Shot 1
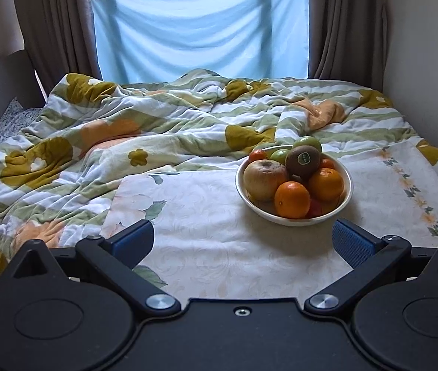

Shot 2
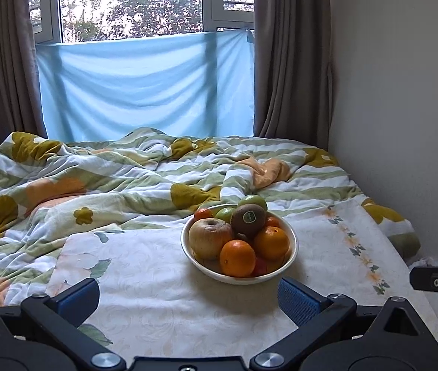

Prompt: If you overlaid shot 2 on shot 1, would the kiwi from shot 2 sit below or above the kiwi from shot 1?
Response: below

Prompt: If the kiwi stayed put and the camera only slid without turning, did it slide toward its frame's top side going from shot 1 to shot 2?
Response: yes

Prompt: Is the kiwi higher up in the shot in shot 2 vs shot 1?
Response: no

